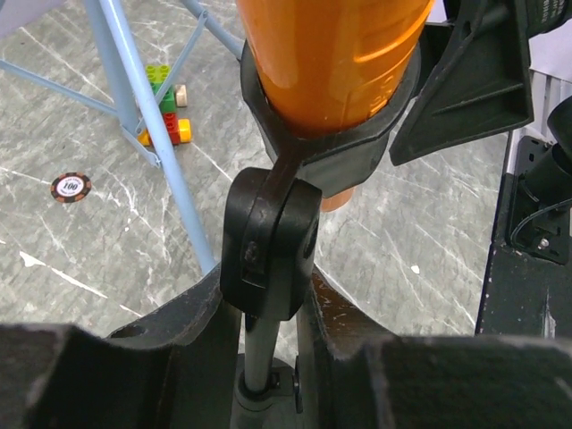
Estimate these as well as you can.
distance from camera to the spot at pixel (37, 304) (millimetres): 343
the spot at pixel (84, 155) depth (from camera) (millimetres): 443
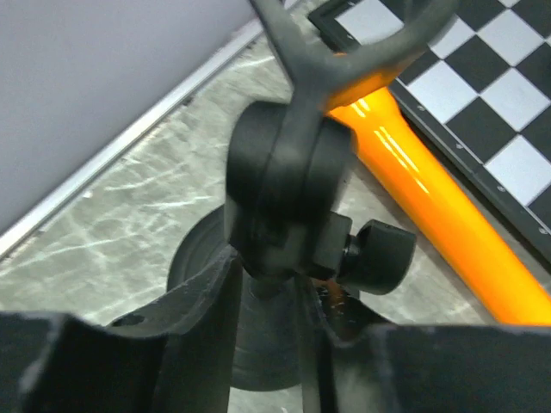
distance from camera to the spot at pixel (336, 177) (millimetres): 80
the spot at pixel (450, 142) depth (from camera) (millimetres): 239
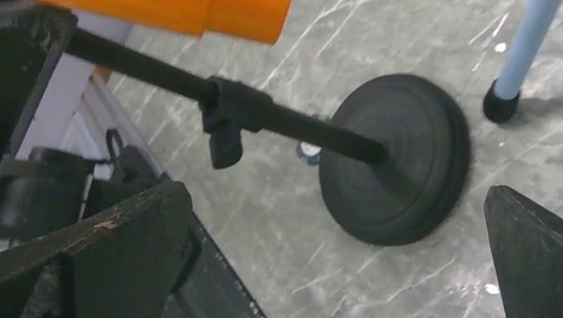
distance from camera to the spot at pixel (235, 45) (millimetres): 523
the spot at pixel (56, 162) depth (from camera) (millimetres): 484
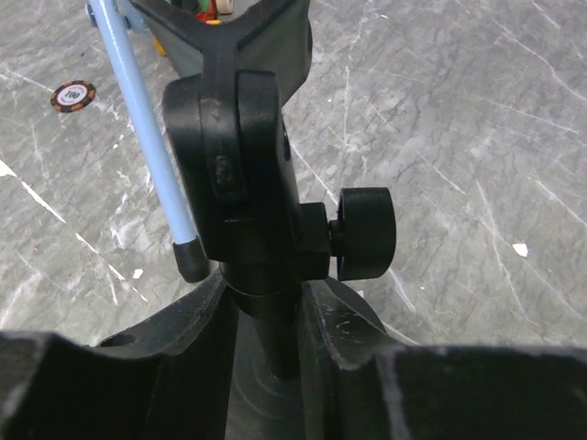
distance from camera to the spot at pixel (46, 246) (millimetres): 271
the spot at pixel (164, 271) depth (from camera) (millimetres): 256
